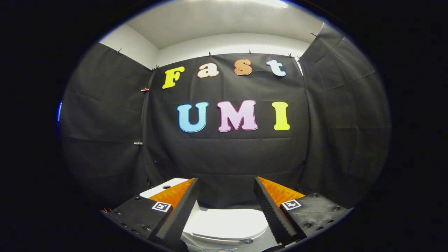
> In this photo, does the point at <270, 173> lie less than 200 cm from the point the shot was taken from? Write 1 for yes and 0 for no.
1
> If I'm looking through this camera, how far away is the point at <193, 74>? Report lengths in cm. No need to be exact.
126 cm.
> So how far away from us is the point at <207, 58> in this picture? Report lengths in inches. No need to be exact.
52 in.
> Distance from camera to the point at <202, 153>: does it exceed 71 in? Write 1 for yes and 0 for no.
0
